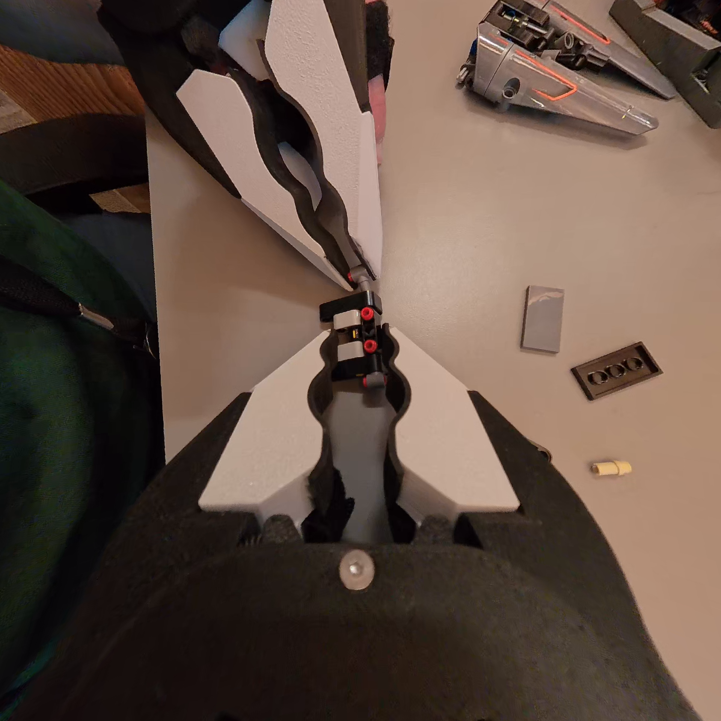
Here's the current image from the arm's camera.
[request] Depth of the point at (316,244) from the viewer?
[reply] Estimated at 0.137 meters.
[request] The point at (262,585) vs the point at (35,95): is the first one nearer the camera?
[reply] Yes.
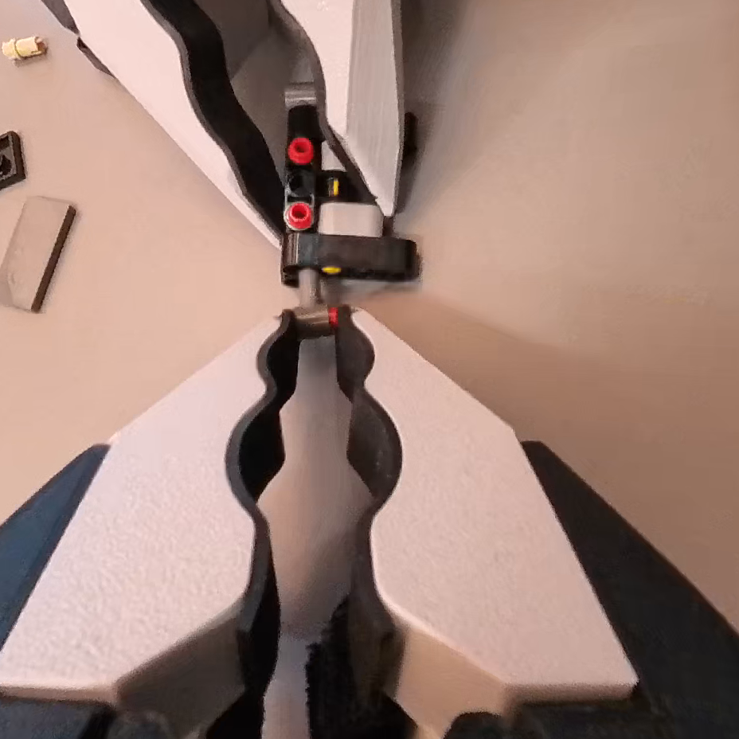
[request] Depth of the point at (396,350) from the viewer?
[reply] Estimated at 0.117 meters.
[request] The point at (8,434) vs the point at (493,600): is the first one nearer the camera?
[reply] No.
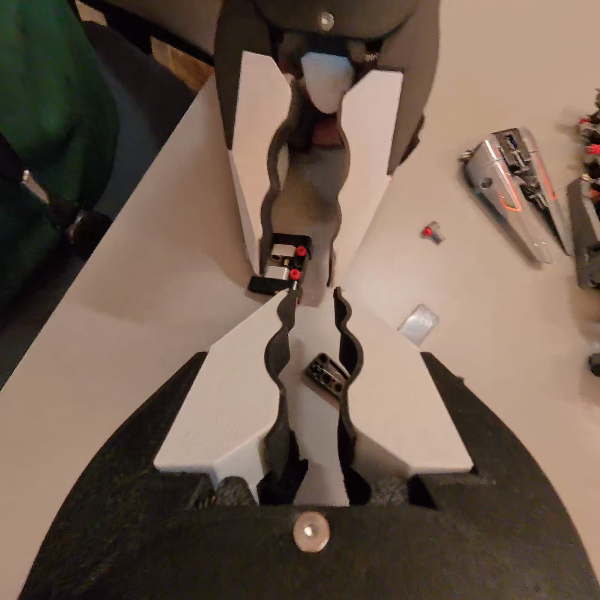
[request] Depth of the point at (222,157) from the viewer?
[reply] Estimated at 0.224 meters.
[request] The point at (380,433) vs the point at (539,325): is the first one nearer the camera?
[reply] Yes.
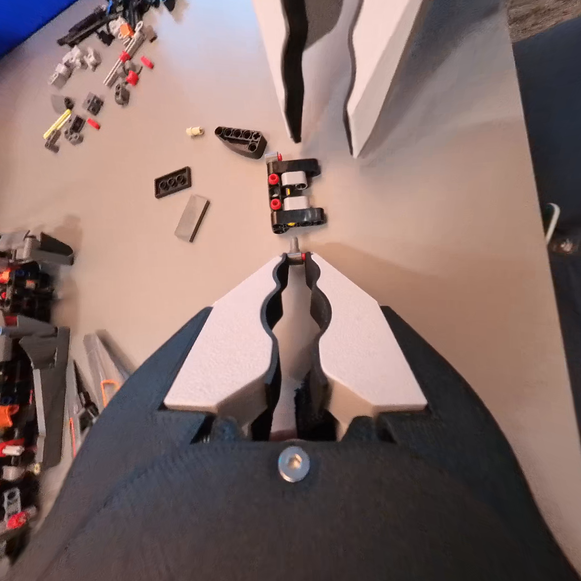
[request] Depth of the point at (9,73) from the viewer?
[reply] Estimated at 0.316 meters.
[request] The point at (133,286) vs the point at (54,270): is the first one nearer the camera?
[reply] Yes.
